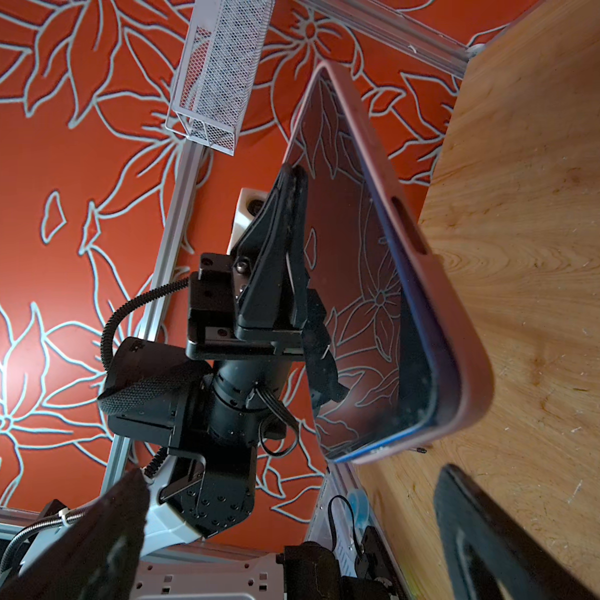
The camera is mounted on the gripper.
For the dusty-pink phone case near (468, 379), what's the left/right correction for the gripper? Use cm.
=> 4.1 cm to the right
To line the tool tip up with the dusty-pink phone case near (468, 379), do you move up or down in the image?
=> up
